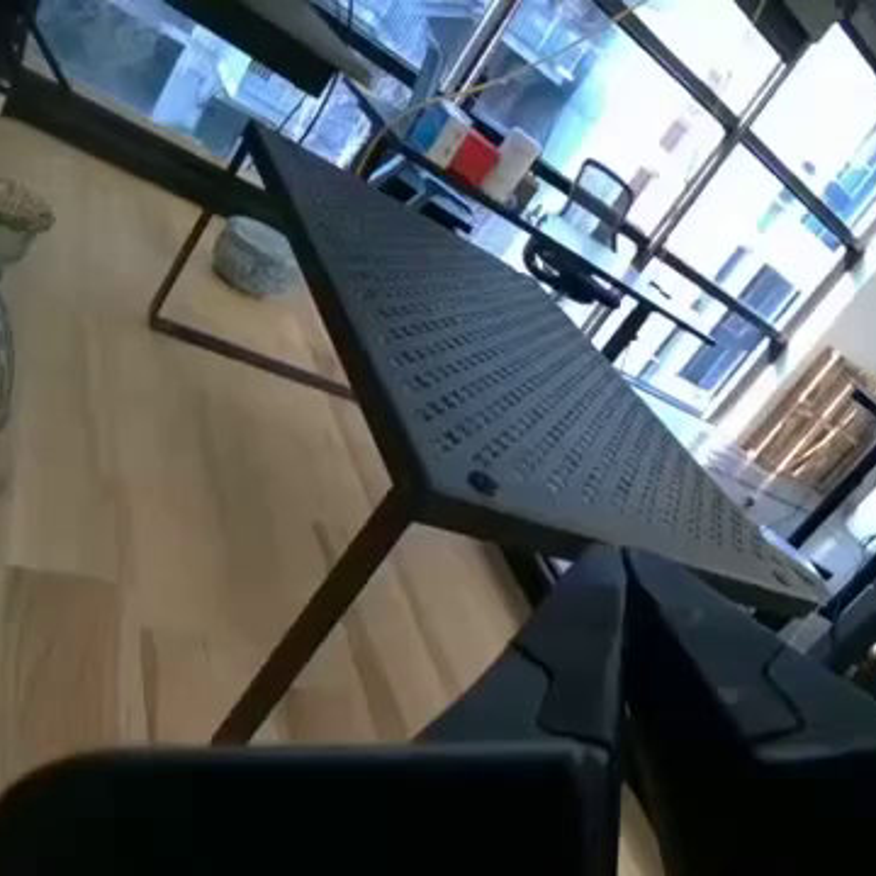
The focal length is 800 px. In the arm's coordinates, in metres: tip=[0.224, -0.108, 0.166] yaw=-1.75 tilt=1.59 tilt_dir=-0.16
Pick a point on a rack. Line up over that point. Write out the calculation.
Rack: pixel (492, 366)
Where the gripper would land: below the image
Offset right in the image ≈ -0.016 m
Offset up in the image ≈ 0.225 m
Image right, in the arm's axes = (cos(yaw), sin(yaw)) = (cos(-1.75), sin(-1.75)) = (-0.178, -0.984)
Image up, in the arm's axes = (-sin(yaw), cos(yaw)) = (0.984, -0.178)
Move = offset right × image right + offset up × image up = -0.016 × (-0.178, -0.984) + 0.225 × (0.984, -0.178) = (0.224, -0.024) m
New position = tip + move = (0.224, -0.108) + (0.224, -0.024) = (0.448, -0.132) m
Length of the move = √(0.224² + (-0.024)²) = 0.225 m
Lined up before moving (within 0.02 m)? 0.225 ≥ 0.02, so no
